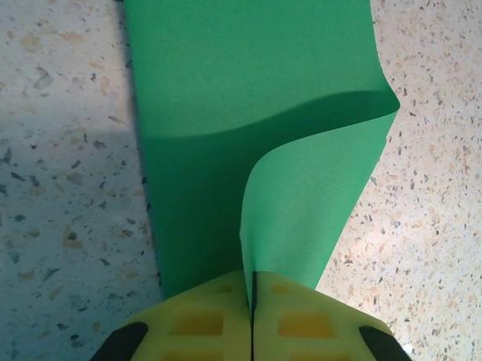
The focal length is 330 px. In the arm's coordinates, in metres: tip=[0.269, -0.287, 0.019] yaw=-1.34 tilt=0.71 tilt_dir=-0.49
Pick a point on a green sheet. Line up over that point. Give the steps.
Green sheet: at (262, 88)
Spot straight below the gripper: (239, 280)
Error right in the picture: about 0.007 m
Error up in the picture: about 0.060 m
Picture right, in the arm's axes = (cos(yaw), sin(yaw)) = (cos(-1.34), sin(-1.34)) = (0.229, -0.973)
Picture up, in the arm's axes = (-sin(yaw), cos(yaw)) = (0.973, 0.229)
Move = error right * picture right + error up * picture up = 0.007 * (0.229, -0.973) + 0.060 * (0.973, 0.229) = (0.060, 0.007) m
New position = tip + move = (0.269, -0.287) + (0.060, 0.007) = (0.329, -0.280) m
Length of the move = sqrt(0.060^2 + 0.007^2) = 0.060 m
Lined up already (within 0.02 m)? 0.060 >= 0.02, so no
